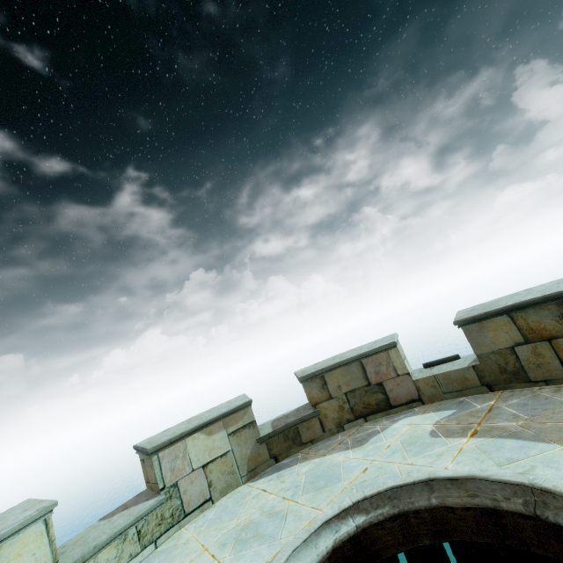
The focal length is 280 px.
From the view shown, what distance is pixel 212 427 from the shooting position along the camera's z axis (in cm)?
580

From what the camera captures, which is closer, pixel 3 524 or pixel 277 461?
pixel 3 524

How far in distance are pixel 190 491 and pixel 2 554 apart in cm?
256

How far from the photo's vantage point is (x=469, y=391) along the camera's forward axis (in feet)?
18.2

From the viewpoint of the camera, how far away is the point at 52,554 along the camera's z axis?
142 inches

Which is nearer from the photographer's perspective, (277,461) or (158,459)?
(158,459)

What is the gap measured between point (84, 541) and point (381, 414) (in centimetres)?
558

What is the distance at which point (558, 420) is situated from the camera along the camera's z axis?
146 inches

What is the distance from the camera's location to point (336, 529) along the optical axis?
3.47m

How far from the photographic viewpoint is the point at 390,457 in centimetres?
444

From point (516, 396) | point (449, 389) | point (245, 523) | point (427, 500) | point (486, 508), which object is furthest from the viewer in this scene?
point (449, 389)

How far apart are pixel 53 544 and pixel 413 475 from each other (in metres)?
4.78

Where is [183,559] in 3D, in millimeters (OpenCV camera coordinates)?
(-1372, 3894, 3938)

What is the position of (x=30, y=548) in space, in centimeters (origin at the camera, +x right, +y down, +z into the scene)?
(-309, 328, 346)

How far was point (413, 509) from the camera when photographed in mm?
3432

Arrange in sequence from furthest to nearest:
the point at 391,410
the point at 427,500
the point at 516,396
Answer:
the point at 391,410 → the point at 516,396 → the point at 427,500

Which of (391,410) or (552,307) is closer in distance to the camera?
(552,307)

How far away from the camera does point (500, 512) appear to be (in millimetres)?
3004

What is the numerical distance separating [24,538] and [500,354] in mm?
7560

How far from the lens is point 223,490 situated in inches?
216

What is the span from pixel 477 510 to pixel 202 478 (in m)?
4.46

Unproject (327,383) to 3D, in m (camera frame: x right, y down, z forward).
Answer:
(1.08, 2.37, 6.57)

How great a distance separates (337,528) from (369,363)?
3.45 m
